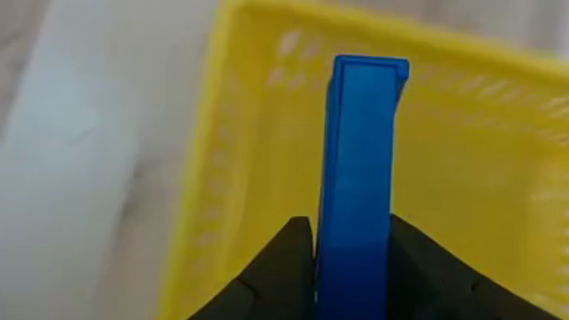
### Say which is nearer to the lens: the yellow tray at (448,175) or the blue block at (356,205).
blue block

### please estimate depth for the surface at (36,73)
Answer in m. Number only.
0.163

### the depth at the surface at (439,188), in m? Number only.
0.178

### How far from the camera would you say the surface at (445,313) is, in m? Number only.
0.064

